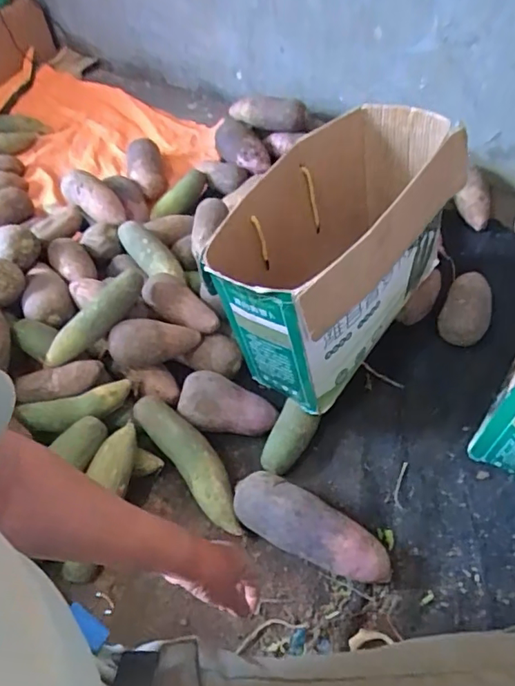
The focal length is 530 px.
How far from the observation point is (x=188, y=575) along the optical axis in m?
0.499

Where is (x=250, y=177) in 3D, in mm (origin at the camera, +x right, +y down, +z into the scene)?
(-13, -325, 1042)

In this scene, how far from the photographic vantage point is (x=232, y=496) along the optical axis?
740mm

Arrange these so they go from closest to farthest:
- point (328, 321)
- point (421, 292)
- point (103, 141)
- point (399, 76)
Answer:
point (328, 321), point (421, 292), point (399, 76), point (103, 141)

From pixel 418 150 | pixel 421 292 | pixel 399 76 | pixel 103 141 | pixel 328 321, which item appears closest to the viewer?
pixel 328 321

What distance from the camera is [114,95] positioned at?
122.8cm

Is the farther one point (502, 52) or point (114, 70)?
point (114, 70)

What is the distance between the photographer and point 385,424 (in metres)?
0.811

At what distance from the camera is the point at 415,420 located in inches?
31.94

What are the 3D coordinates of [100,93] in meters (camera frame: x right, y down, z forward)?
(-0.369, -0.586, 1.249)

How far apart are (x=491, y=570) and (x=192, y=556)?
424mm

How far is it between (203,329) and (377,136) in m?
0.383

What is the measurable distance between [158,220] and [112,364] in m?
0.345

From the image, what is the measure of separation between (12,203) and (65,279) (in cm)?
29.1

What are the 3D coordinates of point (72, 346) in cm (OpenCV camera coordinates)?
(-27.1, 0.5, 77.9)

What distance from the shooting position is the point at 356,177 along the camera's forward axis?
83.2 centimetres

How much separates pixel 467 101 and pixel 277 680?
0.965m

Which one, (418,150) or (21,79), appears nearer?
(418,150)

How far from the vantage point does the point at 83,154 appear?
1.161 m

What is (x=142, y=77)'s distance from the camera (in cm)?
125.6

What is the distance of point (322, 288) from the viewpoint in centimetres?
59.2

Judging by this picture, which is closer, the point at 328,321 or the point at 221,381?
the point at 328,321

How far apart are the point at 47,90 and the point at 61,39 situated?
12.8 cm
